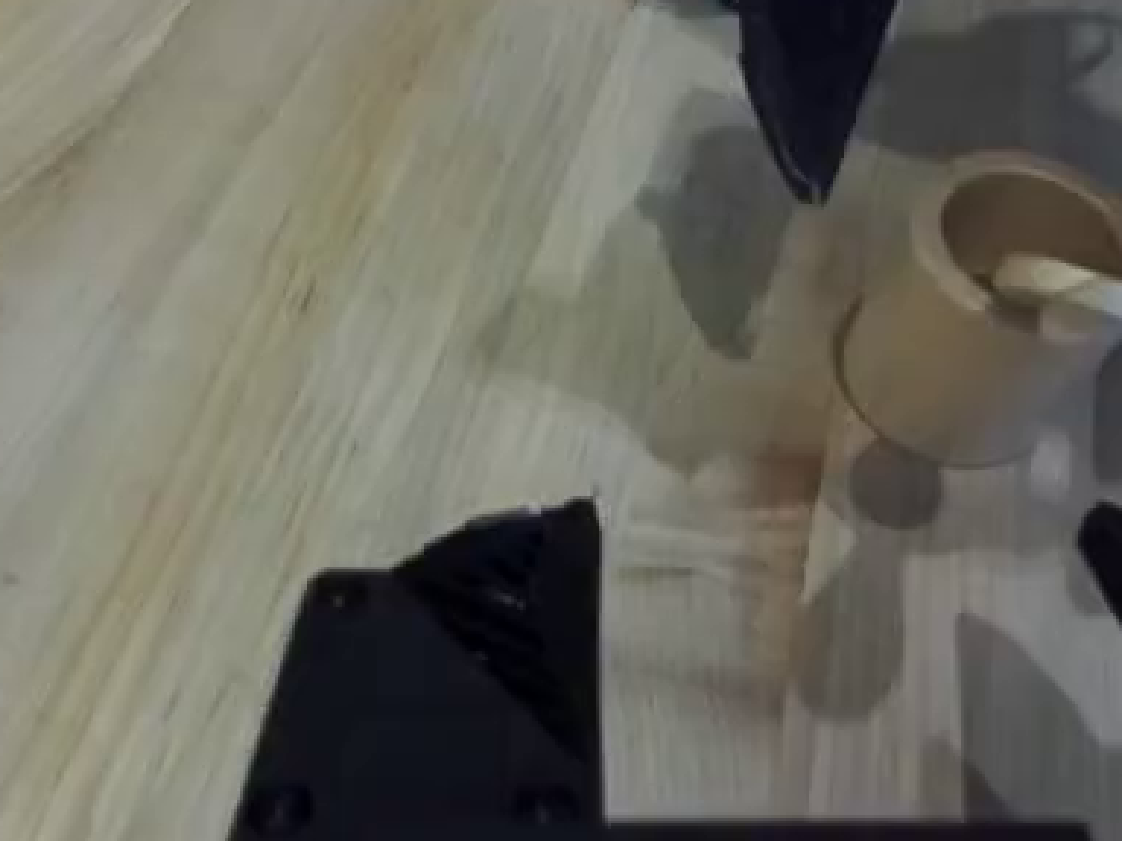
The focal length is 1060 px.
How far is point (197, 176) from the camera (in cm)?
31.1
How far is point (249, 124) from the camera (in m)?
0.32
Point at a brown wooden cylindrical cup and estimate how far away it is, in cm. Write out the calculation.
Location: (956, 366)
Edges: (883, 436), (1085, 186)
Size in pixels = sqrt((1085 - 883)**2 + (436 - 186)**2) = 321 px
True size ~ 7.8 cm
Depth = focal length * true size / size in pixels = 1060 * 7.8 / 321 = 25.8 cm
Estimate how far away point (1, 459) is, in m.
0.26
